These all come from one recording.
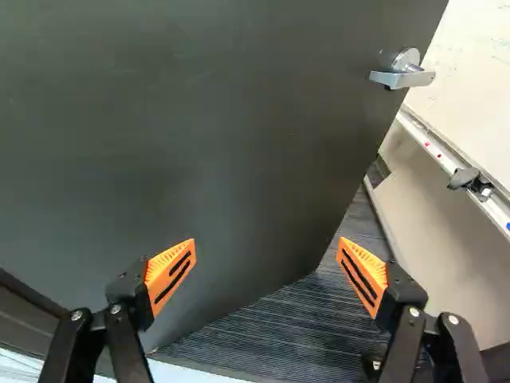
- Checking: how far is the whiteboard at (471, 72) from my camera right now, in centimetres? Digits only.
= 76.6
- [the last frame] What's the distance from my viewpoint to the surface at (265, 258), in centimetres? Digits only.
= 74.0
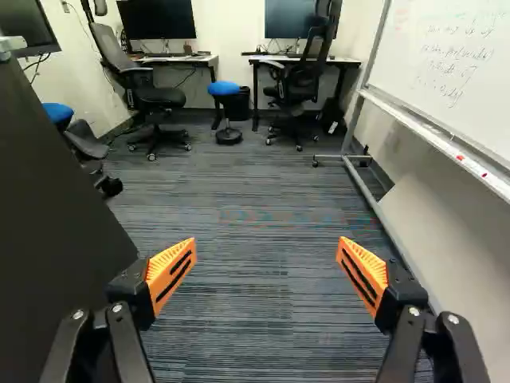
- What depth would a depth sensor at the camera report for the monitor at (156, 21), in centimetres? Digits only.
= 207.5
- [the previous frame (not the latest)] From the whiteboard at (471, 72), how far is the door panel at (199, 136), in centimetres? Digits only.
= 117.1
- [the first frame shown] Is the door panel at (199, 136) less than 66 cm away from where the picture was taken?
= yes
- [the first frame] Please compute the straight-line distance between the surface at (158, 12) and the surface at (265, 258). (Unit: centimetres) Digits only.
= 70.0
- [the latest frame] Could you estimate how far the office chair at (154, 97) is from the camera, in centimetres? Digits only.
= 169.7
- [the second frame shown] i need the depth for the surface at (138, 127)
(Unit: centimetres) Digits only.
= 253.4
